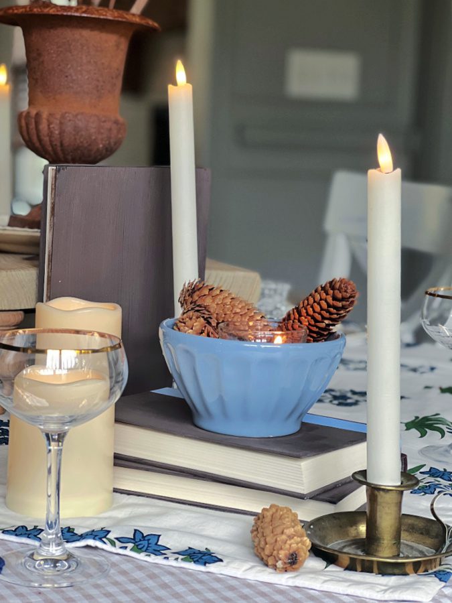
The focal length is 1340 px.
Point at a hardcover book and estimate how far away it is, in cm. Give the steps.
Pixel: (228, 492)
Endpoints: (113, 478), (360, 504)
Size in the image = sqrt((360 - 113)^2 + (504 - 478)^2) = 248 px
Real size: about 18.8 cm
Distance = focal length * real size / size in the image = 1340 * 18.8 / 248 = 101.6 cm
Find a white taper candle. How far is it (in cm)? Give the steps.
Pixel: (383, 324)
Endpoints: (380, 134), (383, 482)
Size in the image = sqrt((383 - 380)^2 + (482 - 134)^2) = 348 px
Real size: about 23.2 cm
Distance = focal length * real size / size in the image = 1340 * 23.2 / 348 = 89.3 cm
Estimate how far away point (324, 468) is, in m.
0.977
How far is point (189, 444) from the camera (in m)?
1.006
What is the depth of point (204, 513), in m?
0.995
